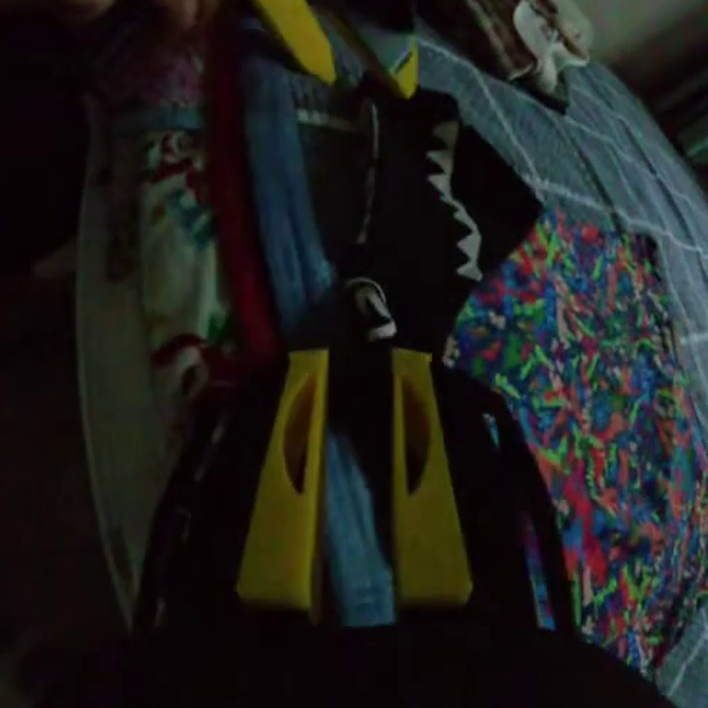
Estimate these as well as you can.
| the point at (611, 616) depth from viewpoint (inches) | 11.4 |
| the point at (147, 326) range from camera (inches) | 8.8 |
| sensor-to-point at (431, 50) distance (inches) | 18.4 |
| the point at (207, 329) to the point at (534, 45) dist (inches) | 27.0 |
